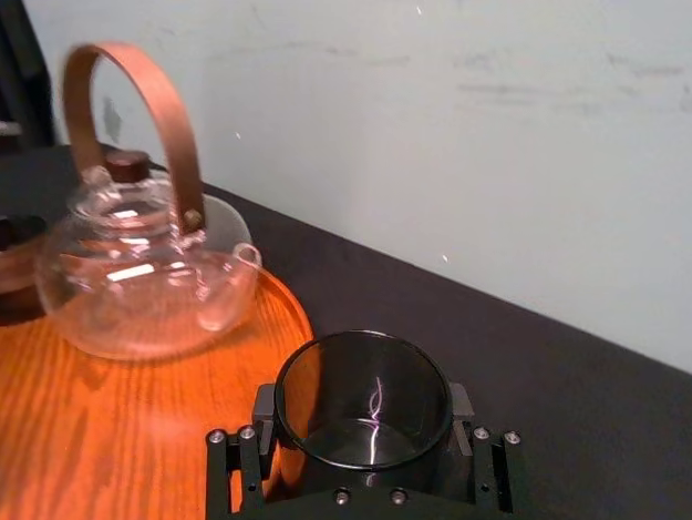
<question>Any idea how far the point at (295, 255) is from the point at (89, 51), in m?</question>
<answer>Looks like 0.235m.</answer>
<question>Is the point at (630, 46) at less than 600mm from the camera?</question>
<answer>Yes</answer>
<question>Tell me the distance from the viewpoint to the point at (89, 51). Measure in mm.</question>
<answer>About 252mm.</answer>
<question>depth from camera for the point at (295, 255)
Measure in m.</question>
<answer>Roughly 0.432m.</answer>
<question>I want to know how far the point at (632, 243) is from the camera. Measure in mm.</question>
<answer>Roughly 299mm from the viewpoint.</answer>
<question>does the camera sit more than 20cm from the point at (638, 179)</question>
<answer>Yes</answer>
